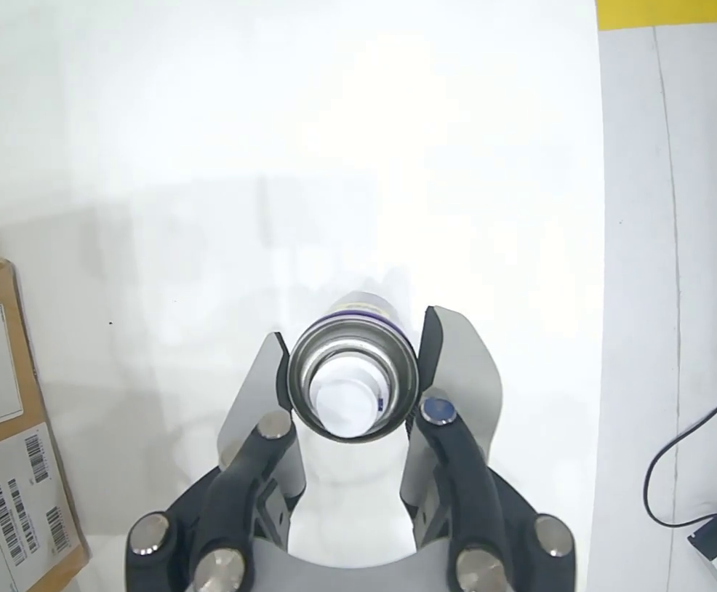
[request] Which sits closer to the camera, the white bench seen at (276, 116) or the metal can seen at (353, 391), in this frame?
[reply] the metal can
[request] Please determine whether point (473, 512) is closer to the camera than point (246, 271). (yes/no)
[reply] yes
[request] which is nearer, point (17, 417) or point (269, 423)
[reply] point (269, 423)
